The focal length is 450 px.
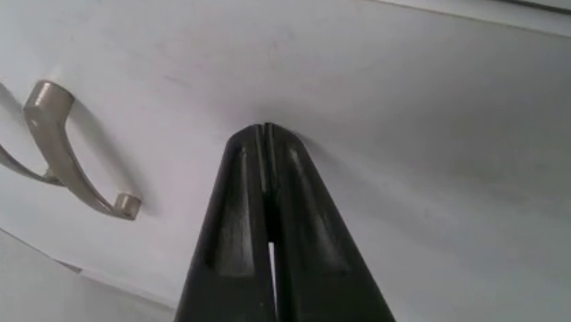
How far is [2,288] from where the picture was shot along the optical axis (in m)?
0.924

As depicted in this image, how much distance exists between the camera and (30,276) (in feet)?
3.079

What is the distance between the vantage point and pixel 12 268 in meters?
0.946

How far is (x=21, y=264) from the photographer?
3.123 ft

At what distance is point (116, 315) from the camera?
0.894m
